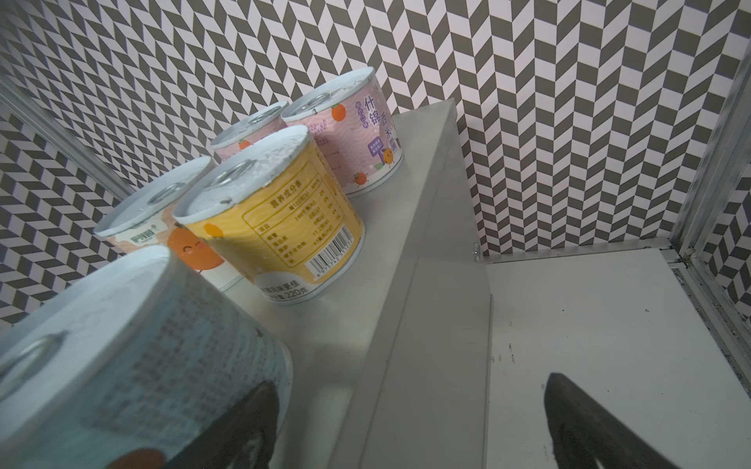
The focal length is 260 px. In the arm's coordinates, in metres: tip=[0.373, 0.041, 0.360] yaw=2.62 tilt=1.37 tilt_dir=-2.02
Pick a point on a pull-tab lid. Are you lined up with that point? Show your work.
Pull-tab lid: pixel (311, 108)
Where the gripper would land if lowered vertically: below the image
Offset right in the image ≈ -0.038 m
Offset up in the image ≈ 0.156 m
Image right, in the arm's axes = (cos(yaw), sin(yaw)) = (cos(2.62), sin(2.62)) = (-0.867, 0.498)
Image up, in the arm's axes = (-sin(yaw), cos(yaw)) = (-0.498, -0.867)
Move = offset right × image right + offset up × image up = -0.038 × (-0.867, 0.498) + 0.156 × (-0.498, -0.867) = (-0.045, -0.154) m
New position = tip + move = (0.373, 0.041) + (-0.045, -0.154) = (0.328, -0.113) m
Length of the move = √((-0.045)² + (-0.154)²) = 0.160 m
Lined up (within 0.02 m)? 0.160 ≥ 0.02, so no
